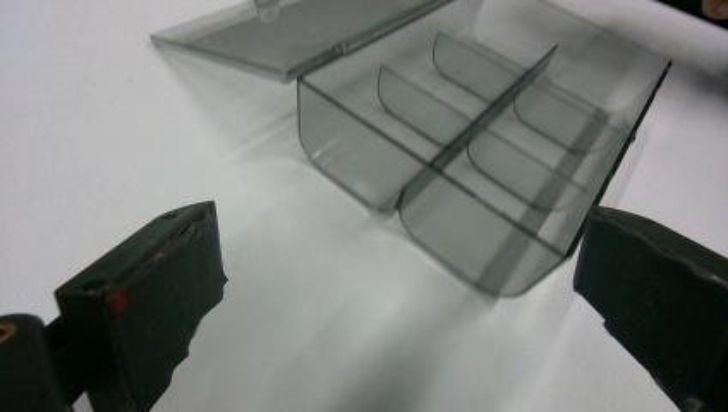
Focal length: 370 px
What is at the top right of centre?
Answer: It is a clear plastic box with divided compartments and an open lid.
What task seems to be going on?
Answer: Possibly a gripper reaching toward a container.
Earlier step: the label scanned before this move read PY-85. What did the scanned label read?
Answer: The scanned label read PY-85.
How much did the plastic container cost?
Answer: Can't tell from the photo.
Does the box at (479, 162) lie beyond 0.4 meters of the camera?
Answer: no
